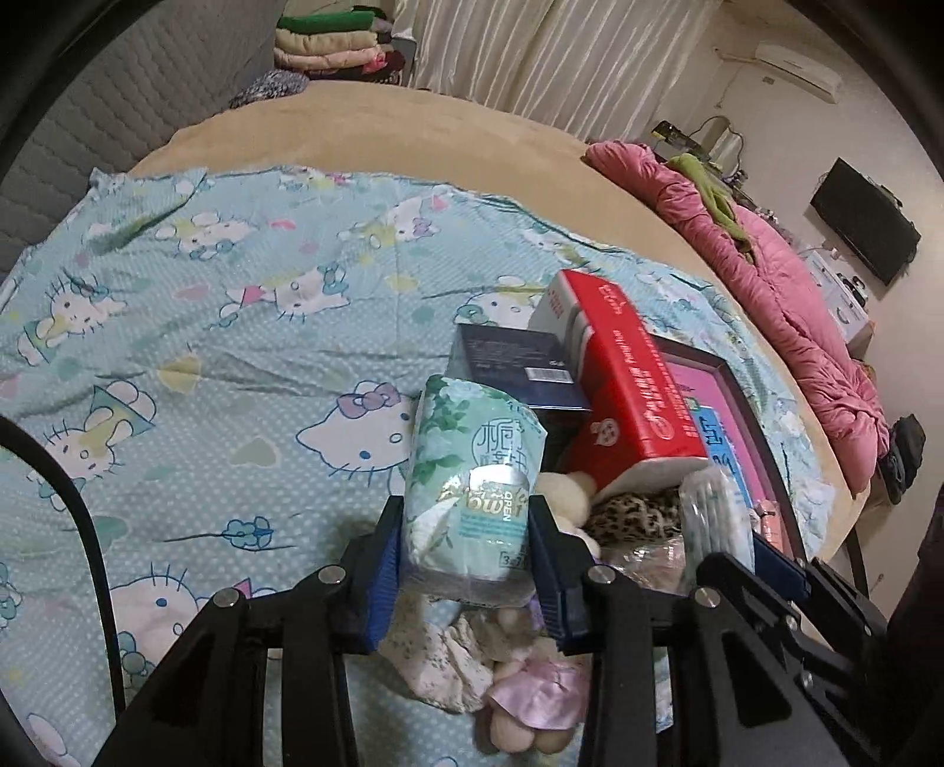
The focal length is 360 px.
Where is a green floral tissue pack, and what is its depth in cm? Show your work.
Position in the image: (472, 466)
Edges: (405, 486), (529, 496)
Apparent size = √((529 − 405)² + (496 − 486)²) = 124 px
Physical size ≈ 3.8 cm
Depth = focal length × physical size / apparent size = 360 × 3.8 / 124 = 11.0 cm
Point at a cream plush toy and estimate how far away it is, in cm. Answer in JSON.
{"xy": [561, 496], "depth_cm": 19.6}
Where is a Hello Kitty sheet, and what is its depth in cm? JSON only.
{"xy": [207, 354], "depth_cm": 21.2}
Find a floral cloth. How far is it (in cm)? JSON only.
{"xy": [437, 655], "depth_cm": 15.3}
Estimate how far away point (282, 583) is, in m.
0.155
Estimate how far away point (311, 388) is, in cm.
23.2
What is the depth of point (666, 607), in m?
0.066
